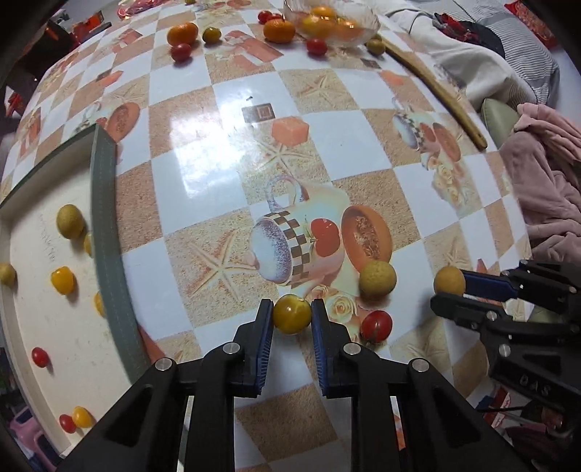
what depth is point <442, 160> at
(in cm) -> That's 18.7 cm.
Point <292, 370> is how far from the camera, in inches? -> 5.5 in.
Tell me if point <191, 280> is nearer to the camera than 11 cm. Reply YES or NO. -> NO
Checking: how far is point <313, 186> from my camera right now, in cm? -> The depth is 15.8 cm.
